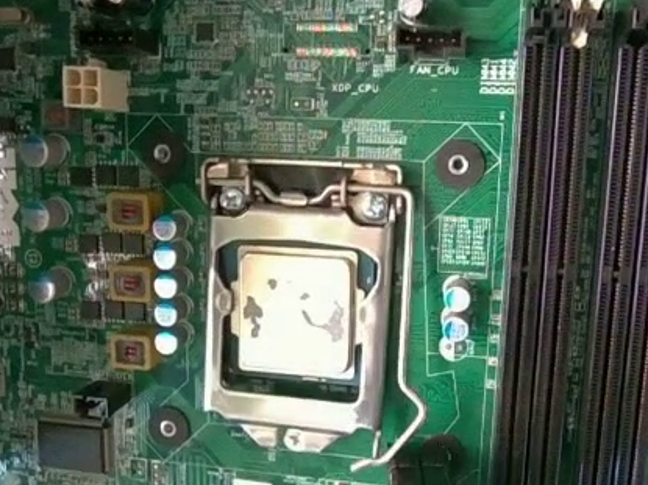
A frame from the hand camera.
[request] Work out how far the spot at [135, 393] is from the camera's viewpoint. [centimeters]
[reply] 17.1 cm
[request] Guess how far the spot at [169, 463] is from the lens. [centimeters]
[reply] 17.2 cm
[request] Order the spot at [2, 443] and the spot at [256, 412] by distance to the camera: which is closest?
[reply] The spot at [256, 412]
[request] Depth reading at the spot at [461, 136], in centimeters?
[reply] 14.1 cm
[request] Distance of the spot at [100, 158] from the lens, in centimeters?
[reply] 16.3 cm
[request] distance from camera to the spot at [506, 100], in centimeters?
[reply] 13.8 cm
